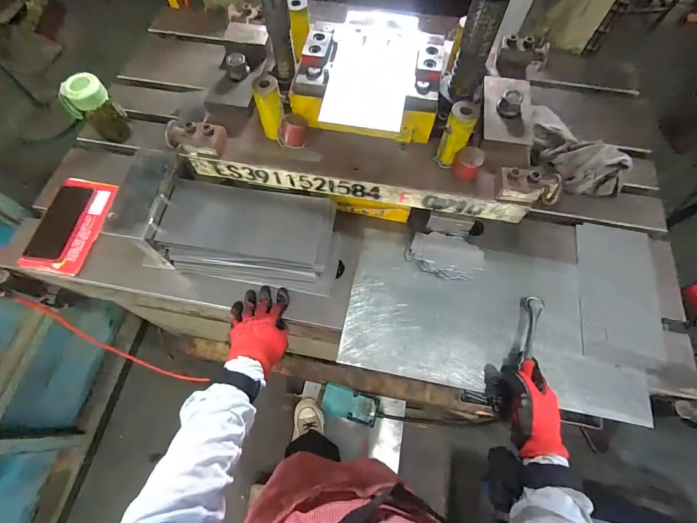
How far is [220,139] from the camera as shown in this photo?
1.898ft

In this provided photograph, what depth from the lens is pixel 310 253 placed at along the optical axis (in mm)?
560

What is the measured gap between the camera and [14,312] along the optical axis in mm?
1109

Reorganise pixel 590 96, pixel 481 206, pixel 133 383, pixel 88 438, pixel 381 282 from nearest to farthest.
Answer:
pixel 481 206 < pixel 381 282 < pixel 590 96 < pixel 88 438 < pixel 133 383

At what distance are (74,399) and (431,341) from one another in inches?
55.18

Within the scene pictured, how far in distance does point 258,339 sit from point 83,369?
121.4 centimetres

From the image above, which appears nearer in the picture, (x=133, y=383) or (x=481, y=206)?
(x=481, y=206)

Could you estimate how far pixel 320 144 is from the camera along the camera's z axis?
0.584m

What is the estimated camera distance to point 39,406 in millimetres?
1160

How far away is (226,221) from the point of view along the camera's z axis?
1.893ft

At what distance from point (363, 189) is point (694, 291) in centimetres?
99.8

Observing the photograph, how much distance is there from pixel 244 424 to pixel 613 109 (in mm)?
1014

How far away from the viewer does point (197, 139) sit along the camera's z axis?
0.556m

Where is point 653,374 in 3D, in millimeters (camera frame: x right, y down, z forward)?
(492, 182, 557)

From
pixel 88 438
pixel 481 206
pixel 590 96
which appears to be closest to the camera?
pixel 481 206

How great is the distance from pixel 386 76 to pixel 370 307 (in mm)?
381

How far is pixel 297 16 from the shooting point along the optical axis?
619 millimetres

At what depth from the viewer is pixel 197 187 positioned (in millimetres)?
579

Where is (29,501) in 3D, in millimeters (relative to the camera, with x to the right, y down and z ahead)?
(-1078, 811, 1166)

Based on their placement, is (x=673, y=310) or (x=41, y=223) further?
(x=41, y=223)

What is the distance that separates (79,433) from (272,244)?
1336mm

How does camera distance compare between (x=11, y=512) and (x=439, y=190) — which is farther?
(x=11, y=512)

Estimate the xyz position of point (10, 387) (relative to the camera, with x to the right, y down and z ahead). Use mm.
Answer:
(-952, 354, 970)
